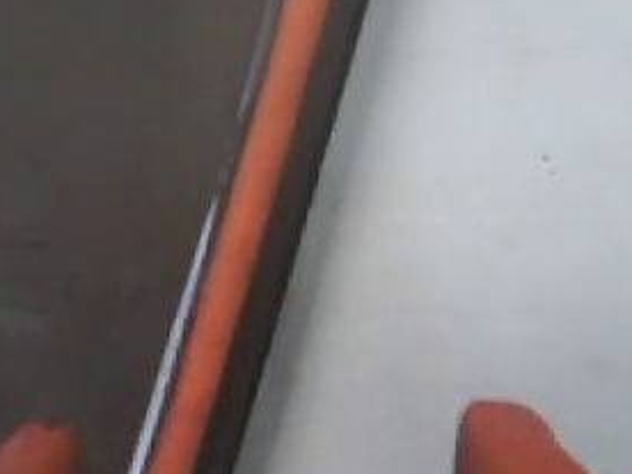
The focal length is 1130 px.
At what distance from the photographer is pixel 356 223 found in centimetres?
18.7

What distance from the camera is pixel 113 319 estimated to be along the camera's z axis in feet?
0.605

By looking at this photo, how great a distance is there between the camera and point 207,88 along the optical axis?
0.186 metres

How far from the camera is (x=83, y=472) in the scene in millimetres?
113

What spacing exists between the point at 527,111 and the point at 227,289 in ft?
0.190

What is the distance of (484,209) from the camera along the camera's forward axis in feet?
0.615

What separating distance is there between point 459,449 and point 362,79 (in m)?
0.087

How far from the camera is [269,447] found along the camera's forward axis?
0.187 m

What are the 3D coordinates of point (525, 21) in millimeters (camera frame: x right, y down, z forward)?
(35, -36, 187)

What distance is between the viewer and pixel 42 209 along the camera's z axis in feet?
0.607

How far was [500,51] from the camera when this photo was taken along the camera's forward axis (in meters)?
0.187

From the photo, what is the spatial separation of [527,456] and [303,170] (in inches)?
3.38

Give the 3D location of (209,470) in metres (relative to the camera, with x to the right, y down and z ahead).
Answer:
(-0.017, 0.037, 0.179)

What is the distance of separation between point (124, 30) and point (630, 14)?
0.274 feet

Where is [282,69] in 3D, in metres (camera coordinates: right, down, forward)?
(-0.005, -0.026, 0.177)

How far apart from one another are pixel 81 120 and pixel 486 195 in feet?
0.224

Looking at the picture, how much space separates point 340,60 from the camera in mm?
182

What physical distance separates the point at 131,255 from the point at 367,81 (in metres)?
0.049
